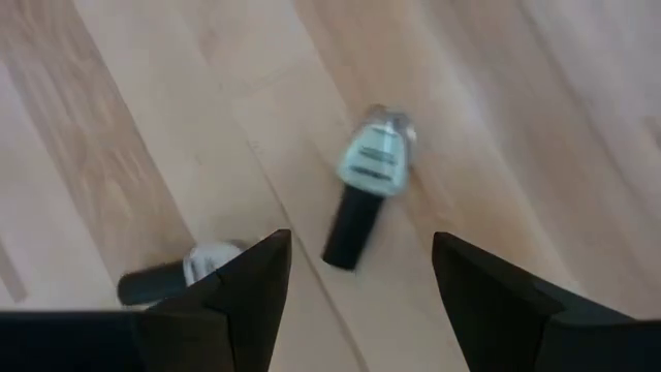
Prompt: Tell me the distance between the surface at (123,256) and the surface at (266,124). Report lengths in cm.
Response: The distance is about 9.2 cm.

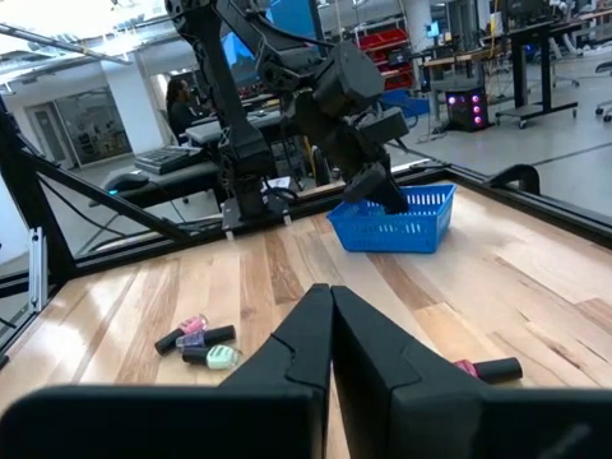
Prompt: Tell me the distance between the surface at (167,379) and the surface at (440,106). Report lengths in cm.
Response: The distance is about 550.7 cm.

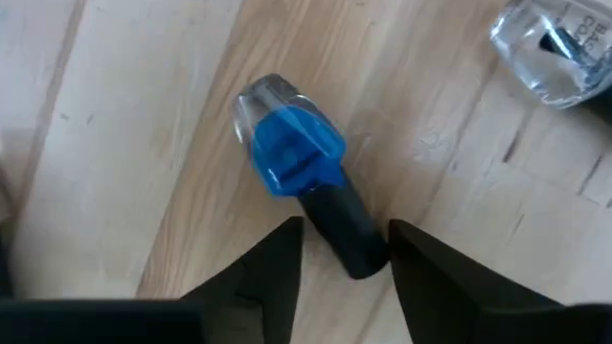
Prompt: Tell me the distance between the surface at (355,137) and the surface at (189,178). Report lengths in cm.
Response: The distance is about 5.5 cm.

